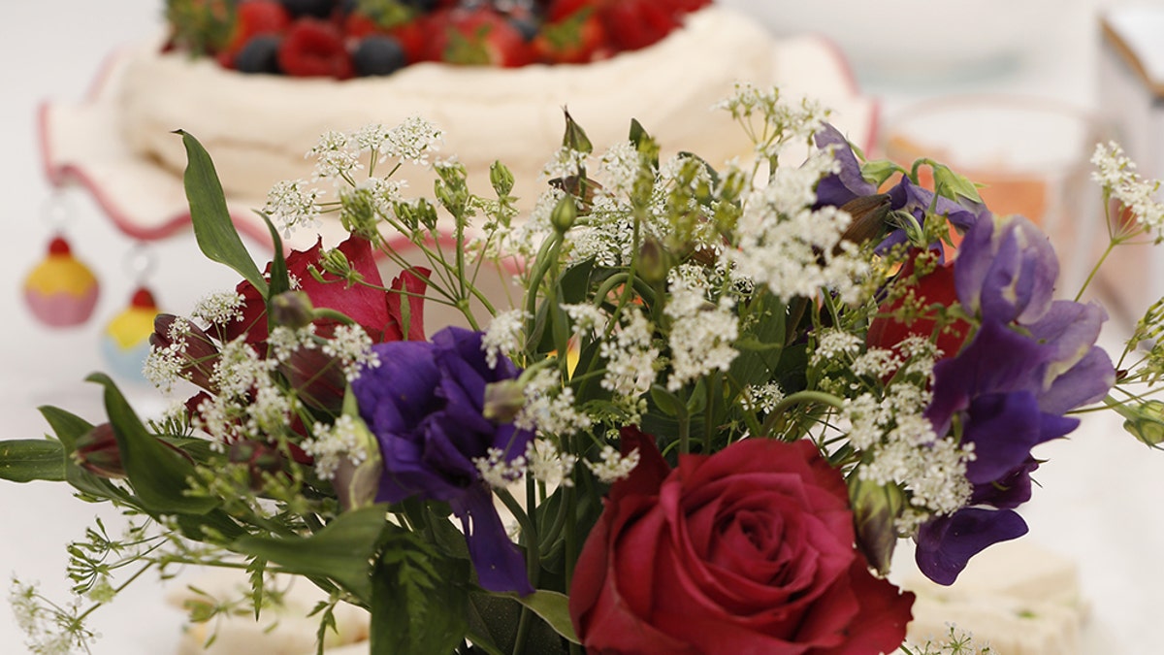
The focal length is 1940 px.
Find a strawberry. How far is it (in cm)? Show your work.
Position in the image: (477, 39)
Opposite edges: (430, 30), (532, 48)
Apparent size = √((532 − 430)² + (48 − 30)²) = 104 px
Physical size ≈ 3.5 cm
Distance from the camera = focal length × physical size ÷ apparent size = 1940 × 3.5 ÷ 104 = 65.3 cm
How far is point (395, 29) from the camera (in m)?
0.68
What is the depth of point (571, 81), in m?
0.63
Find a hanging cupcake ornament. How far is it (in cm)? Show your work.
Position in the image: (130, 336)
Opposite edges: (120, 376), (144, 285)
Apparent size = √((144 − 120)² + (376 − 285)²) = 94 px
Physical size ≈ 3.3 cm
Distance from the camera = focal length × physical size ÷ apparent size = 1940 × 3.3 ÷ 94 = 68.1 cm
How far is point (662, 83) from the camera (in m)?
0.63
